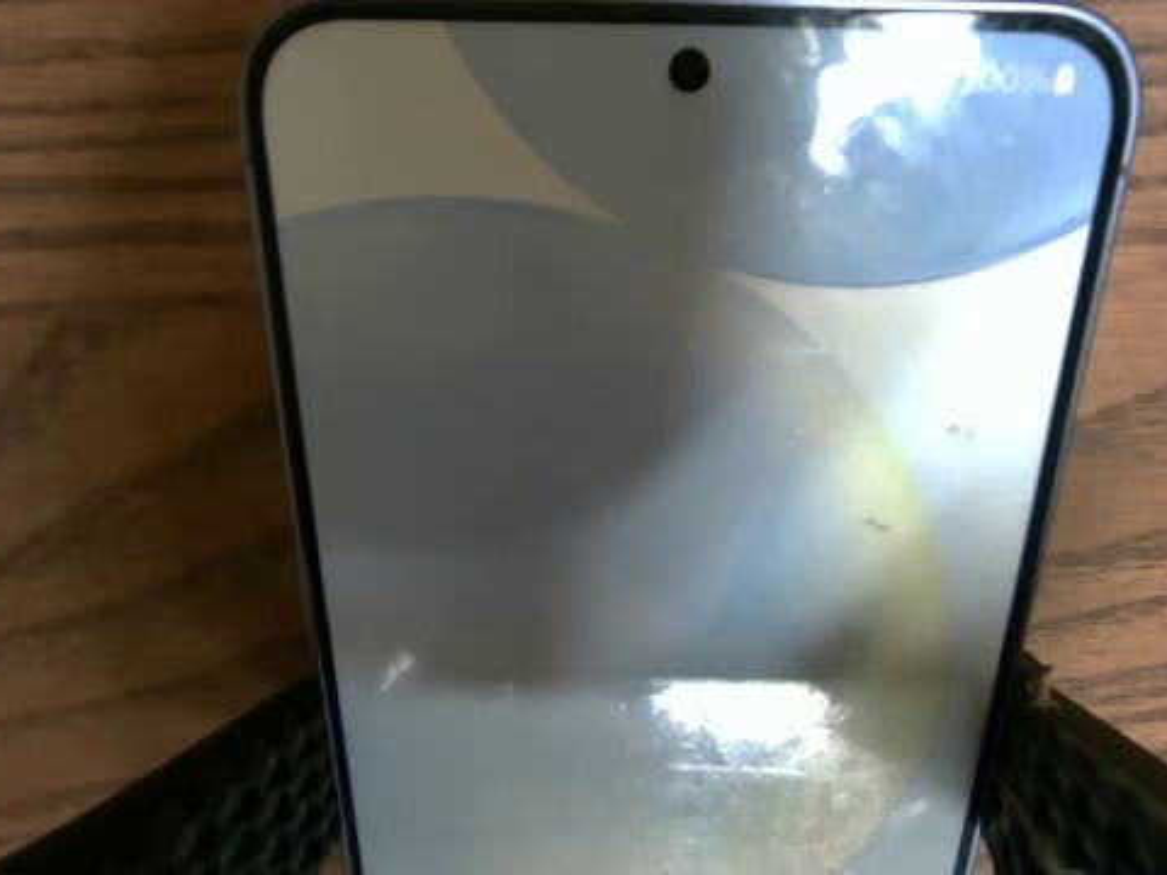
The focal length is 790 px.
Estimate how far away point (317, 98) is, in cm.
6.3
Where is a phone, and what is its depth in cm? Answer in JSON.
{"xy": [686, 244], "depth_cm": 6.7}
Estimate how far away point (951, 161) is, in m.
0.07
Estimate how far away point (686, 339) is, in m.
0.07
